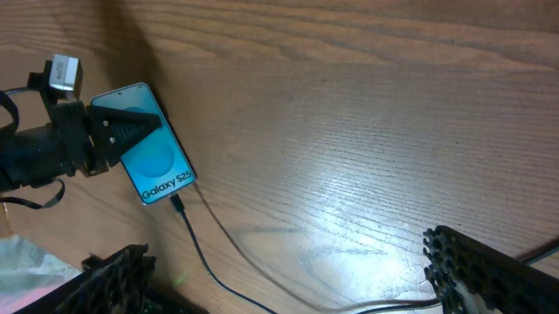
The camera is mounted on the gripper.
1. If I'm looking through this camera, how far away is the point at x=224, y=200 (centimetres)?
36.1 cm
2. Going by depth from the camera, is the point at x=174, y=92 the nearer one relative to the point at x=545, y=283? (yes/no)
no
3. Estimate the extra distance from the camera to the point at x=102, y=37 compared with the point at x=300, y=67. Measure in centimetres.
11.7 cm
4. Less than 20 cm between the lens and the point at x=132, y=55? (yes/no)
no
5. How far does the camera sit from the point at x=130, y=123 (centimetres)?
33.9 cm
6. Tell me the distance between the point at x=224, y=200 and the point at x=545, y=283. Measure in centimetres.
32.7 cm
